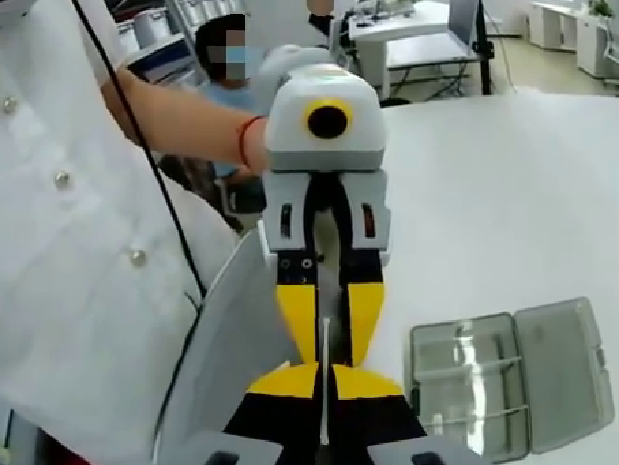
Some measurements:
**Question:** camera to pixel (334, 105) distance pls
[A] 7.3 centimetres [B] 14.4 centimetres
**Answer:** [B] 14.4 centimetres

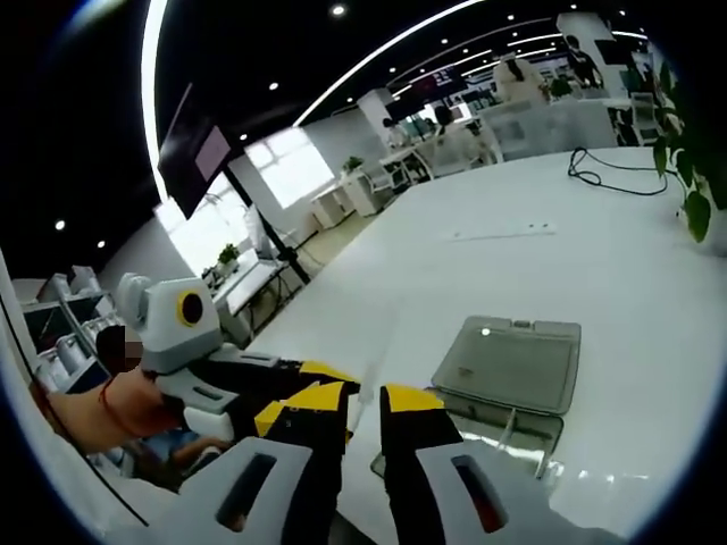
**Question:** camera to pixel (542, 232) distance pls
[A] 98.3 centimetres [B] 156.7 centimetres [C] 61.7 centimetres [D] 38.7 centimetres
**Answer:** [D] 38.7 centimetres

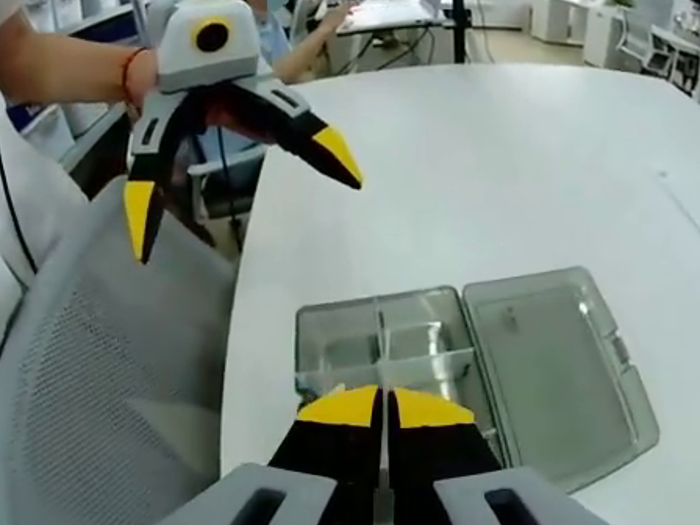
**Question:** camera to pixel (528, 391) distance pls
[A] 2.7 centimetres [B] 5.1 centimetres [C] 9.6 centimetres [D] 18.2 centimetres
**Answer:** [D] 18.2 centimetres

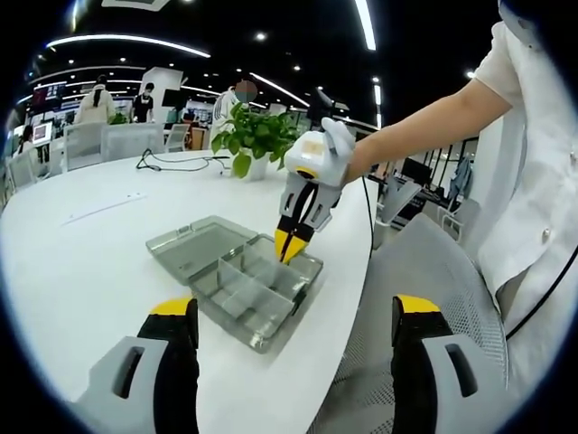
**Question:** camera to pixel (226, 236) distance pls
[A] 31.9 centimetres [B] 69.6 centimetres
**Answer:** [A] 31.9 centimetres

